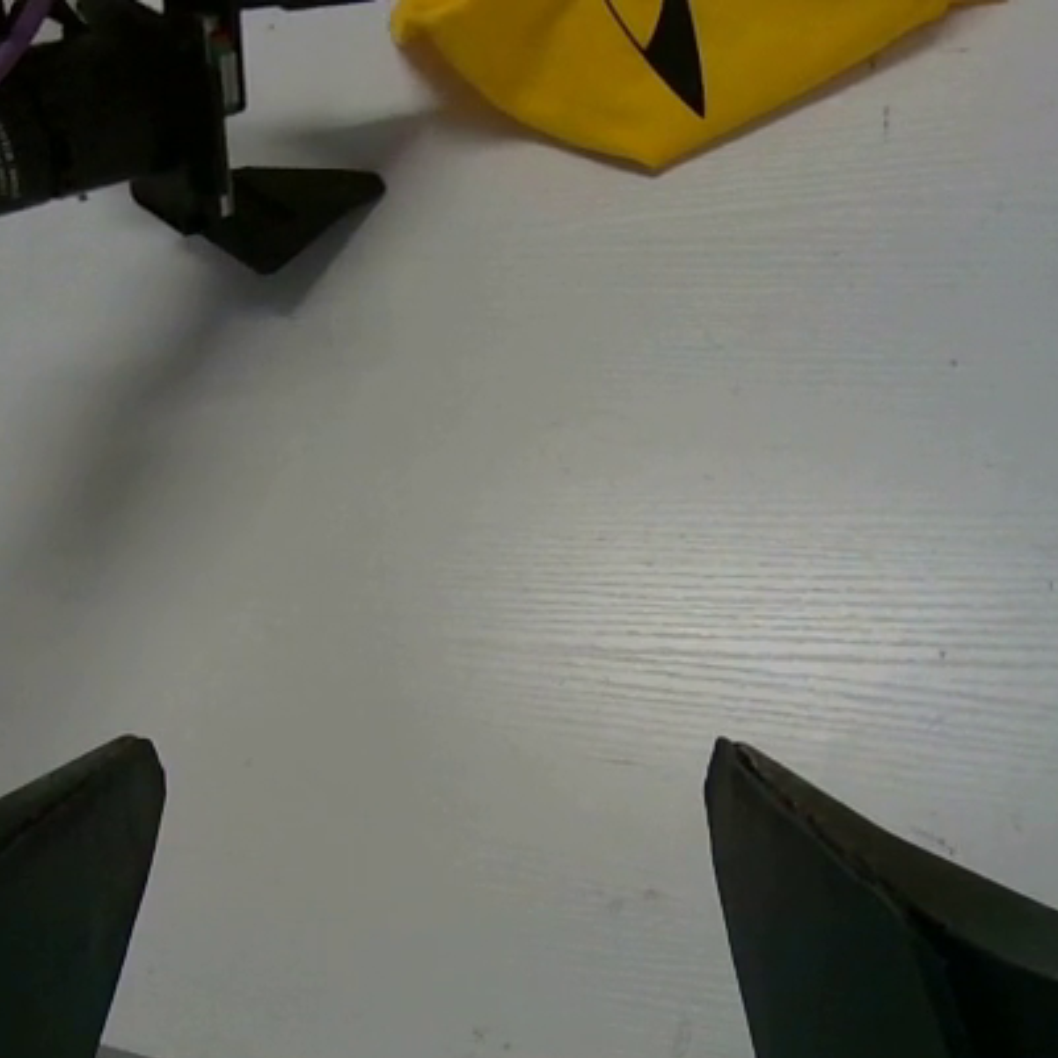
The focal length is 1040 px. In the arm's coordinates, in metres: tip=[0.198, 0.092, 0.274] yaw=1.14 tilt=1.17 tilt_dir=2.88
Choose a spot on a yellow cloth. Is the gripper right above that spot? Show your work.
Yellow cloth: at (642, 80)
Where the gripper would land: (712, 857)
Error right in the picture ≈ -0.006 m
Error up in the picture ≈ 0.321 m
Picture right, in the arm's axes = (cos(yaw), sin(yaw)) = (cos(1.14), sin(1.14)) = (0.418, 0.909)
Picture up, in the arm's axes = (-sin(yaw), cos(yaw)) = (-0.909, 0.418)
Move = error right * picture right + error up * picture up = -0.006 * (0.418, 0.909) + 0.321 * (-0.909, 0.418) = (-0.294, 0.129) m
New position = tip + move = (0.198, 0.092) + (-0.294, 0.129) = (-0.096, 0.221) m
Distance to move = sqrt((-0.294)^2 + 0.129^2) = 0.321 m
Lined up (within 0.02 m)? 0.321 >= 0.02, so no
